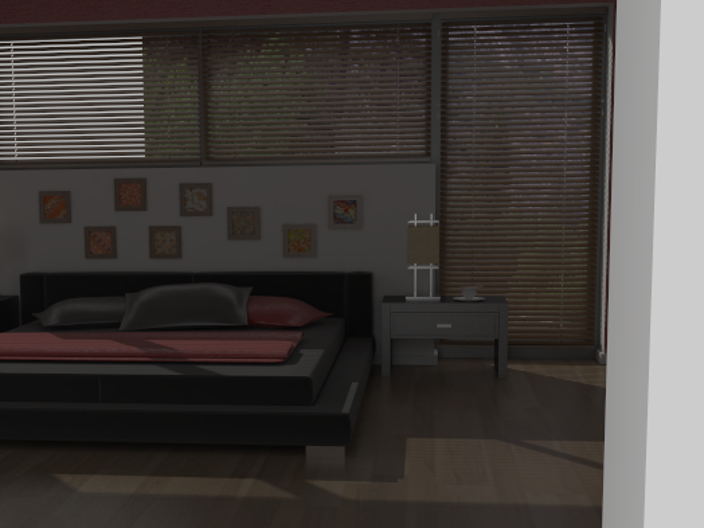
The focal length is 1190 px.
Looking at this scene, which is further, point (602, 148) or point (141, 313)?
point (602, 148)

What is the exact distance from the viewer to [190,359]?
17.4ft

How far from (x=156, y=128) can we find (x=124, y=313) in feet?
4.89

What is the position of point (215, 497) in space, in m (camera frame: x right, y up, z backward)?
(-0.49, -0.84, -4.21)

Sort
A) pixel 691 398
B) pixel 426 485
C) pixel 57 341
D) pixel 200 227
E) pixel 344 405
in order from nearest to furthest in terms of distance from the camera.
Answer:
pixel 691 398, pixel 426 485, pixel 344 405, pixel 57 341, pixel 200 227

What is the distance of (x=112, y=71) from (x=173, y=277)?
1.45m

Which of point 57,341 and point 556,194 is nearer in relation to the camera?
point 57,341

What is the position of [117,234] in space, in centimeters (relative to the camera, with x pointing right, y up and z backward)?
(-145, 18, -729)

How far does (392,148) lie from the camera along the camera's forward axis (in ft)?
24.4

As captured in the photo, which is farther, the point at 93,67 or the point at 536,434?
the point at 93,67

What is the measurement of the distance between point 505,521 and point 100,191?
412cm

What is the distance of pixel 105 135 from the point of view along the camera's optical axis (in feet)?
24.9

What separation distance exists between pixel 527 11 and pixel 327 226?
1.73 m

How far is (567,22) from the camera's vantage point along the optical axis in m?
7.30

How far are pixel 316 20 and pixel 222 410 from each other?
329cm

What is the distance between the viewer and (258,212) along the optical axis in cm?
722

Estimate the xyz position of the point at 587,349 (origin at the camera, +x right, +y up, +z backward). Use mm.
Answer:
(1441, -534, -7481)

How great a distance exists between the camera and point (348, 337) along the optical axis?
7060mm

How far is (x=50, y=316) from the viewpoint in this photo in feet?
21.5

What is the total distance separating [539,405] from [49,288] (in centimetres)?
306

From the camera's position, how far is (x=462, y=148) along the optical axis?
740 cm

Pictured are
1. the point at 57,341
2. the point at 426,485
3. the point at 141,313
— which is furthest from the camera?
the point at 141,313

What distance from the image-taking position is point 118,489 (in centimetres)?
430
